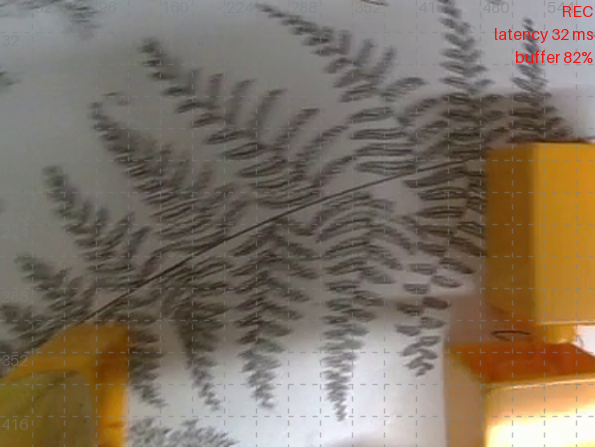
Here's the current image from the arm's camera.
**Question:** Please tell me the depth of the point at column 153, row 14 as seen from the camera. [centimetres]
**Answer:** Seen from the camera, the point at column 153, row 14 lies at a depth of 15.8 cm.

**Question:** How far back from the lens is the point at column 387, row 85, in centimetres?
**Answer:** The camera depth at the point at column 387, row 85 is 16.1 cm.

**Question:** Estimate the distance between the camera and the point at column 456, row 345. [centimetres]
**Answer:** From the lens, the point at column 456, row 345 is about 16.6 cm away.

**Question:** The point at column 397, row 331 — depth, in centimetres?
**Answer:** In camera coordinates, the point at column 397, row 331 has a depth of 16.5 cm.

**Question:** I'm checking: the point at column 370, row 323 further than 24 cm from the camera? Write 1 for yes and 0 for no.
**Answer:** 0

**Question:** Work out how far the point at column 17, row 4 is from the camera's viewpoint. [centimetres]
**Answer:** From the lens, the point at column 17, row 4 is about 15.7 cm away.

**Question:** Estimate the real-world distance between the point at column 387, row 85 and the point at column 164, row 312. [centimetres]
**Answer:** The vector from the point at column 387, row 85 to the point at column 164, row 312 has a length of 7.8 cm.

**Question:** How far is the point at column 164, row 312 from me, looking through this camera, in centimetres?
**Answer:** The point at column 164, row 312 is at a depth of 16.3 cm.

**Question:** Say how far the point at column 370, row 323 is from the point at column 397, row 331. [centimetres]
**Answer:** The segment joining the point at column 370, row 323 and the point at column 397, row 331 has a length of 0.7 cm.

